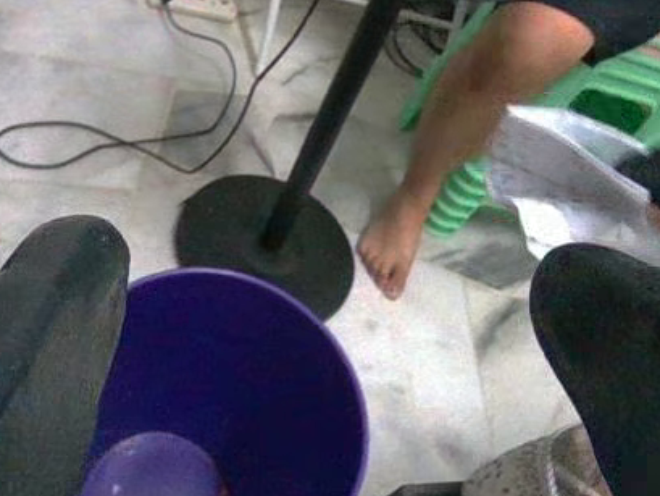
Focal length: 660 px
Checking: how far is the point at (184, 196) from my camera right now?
104.2 cm
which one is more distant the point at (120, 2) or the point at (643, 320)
The point at (120, 2)
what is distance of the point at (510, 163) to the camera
29.9 cm
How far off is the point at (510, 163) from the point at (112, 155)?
86.1 cm
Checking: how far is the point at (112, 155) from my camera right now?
103.5 cm
